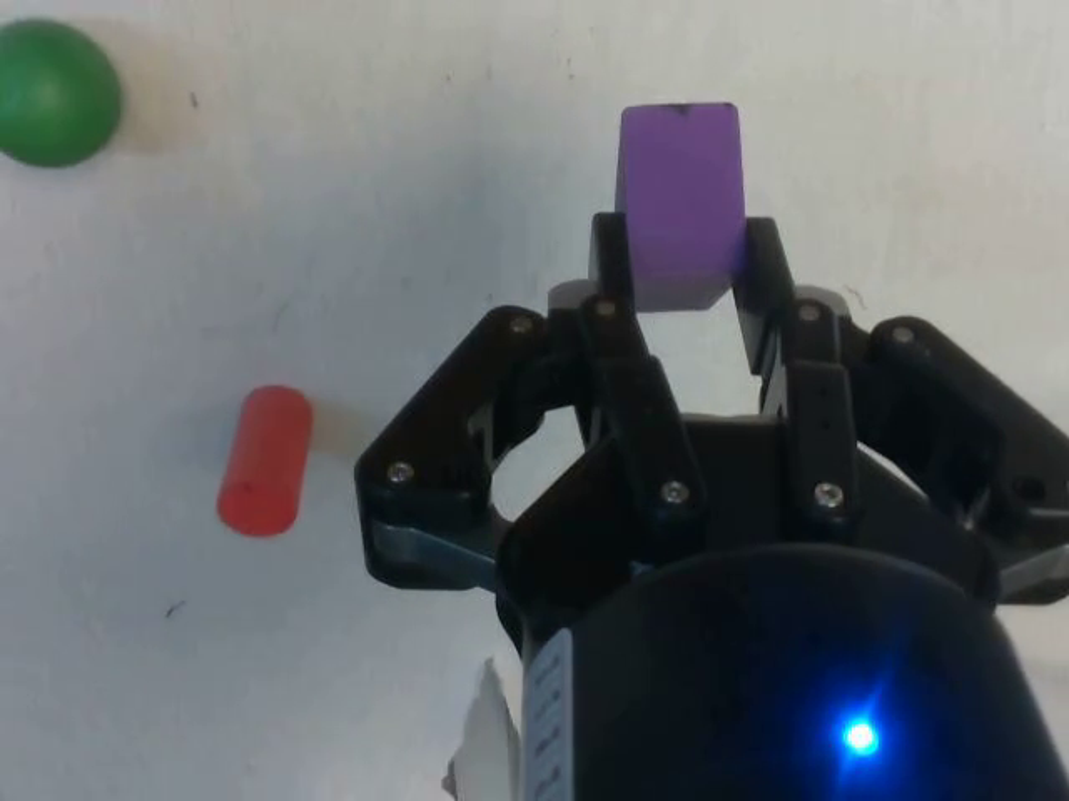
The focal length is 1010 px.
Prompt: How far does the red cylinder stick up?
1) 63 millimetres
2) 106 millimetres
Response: 1)

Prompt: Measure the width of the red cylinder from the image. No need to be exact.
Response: 27 millimetres

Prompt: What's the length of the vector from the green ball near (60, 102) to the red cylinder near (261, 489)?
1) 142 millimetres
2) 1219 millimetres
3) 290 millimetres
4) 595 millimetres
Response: 1)

